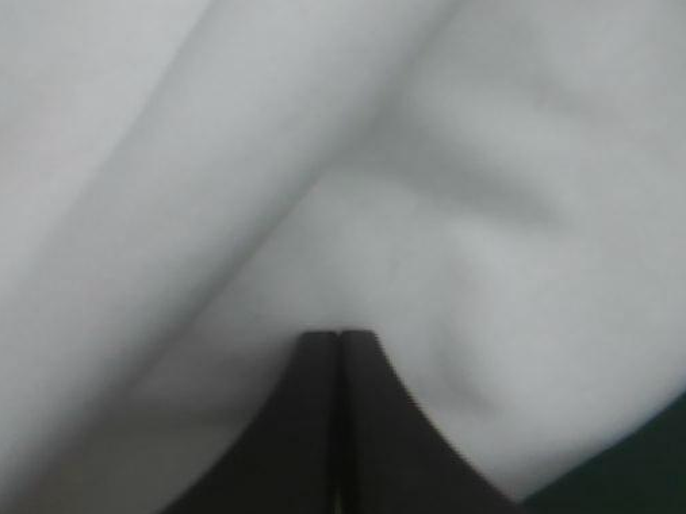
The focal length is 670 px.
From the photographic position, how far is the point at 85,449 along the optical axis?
118mm

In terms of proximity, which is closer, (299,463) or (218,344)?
(299,463)

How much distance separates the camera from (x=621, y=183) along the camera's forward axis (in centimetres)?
13.0

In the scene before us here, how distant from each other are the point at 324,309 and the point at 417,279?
1.8cm

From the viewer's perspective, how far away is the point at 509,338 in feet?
0.421

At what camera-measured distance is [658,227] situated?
0.132m

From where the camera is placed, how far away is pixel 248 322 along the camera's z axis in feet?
0.395

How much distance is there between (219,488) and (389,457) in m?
0.019

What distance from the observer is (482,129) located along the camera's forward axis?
0.122 metres

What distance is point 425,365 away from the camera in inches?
5.05

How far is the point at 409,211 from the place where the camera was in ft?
0.409

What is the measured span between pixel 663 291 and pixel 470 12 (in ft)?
0.219

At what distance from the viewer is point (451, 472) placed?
7.7cm

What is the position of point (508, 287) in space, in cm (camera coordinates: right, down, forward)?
(3.1, 0.6, 12.7)

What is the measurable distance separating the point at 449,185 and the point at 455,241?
10 mm

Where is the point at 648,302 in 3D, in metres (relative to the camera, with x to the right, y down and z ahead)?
(0.060, 0.009, 0.134)

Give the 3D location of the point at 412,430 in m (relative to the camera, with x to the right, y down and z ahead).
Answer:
(0.009, 0.022, 0.086)

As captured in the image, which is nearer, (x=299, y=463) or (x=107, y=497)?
(x=299, y=463)

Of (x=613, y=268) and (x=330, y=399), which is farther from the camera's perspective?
(x=613, y=268)

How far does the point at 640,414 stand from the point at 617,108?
0.060 metres

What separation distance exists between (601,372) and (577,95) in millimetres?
54
